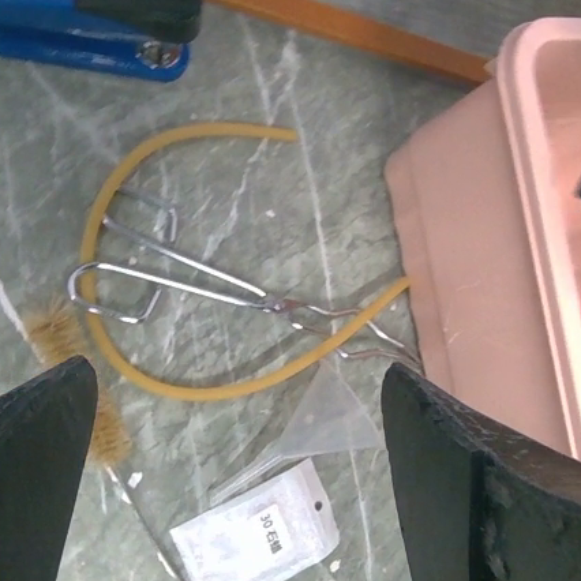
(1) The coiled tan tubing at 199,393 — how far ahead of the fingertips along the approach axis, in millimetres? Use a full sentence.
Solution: In the gripper's forward direction, the gap from the tips to the coiled tan tubing at 199,393 measures 90 millimetres.
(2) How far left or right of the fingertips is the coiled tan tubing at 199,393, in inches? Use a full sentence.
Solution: To line the gripper up with the coiled tan tubing at 199,393, it needs to move 1.2 inches to the left.
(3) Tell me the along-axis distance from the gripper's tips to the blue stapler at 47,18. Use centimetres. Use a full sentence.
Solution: The remaining forward travel before the fingers are even with the blue stapler at 47,18 is 20.9 centimetres.
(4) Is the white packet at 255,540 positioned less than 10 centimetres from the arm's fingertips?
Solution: Nope
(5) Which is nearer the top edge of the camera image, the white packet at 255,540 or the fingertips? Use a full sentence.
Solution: The fingertips are closer to the top edge than the white packet at 255,540.
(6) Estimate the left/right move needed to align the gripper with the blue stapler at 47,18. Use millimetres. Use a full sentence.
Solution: For the fingers to line up with the blue stapler at 47,18, the hand should shift 102 millimetres to the left.
